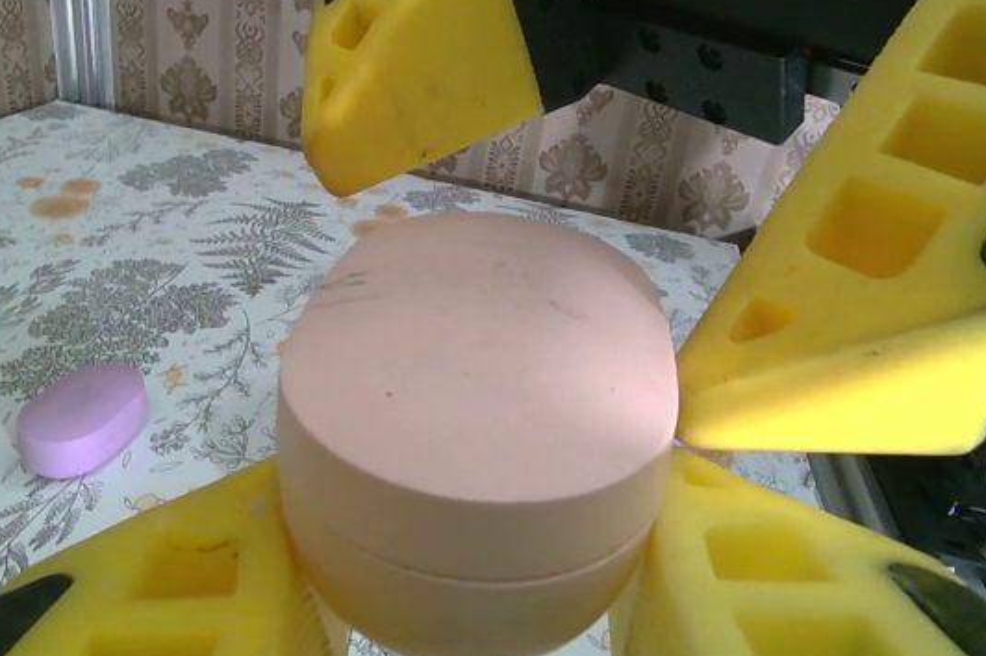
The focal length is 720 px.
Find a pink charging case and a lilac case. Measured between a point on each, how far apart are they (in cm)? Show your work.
Pink charging case: at (477, 395), depth ~ 6.3 cm
Lilac case: at (89, 414), depth ~ 31.9 cm
Gap in the image plane ~ 18.1 cm
Depth gap = 31.9 - 6.3 = 25.6 cm
Distance = sqrt(gap in the image plane**2 + depth gap**2) = sqrt(18.1**2 + 25.6**2) = 31.4 cm
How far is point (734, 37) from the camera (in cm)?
14.5
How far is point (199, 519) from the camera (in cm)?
7.1
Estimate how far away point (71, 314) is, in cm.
42.5
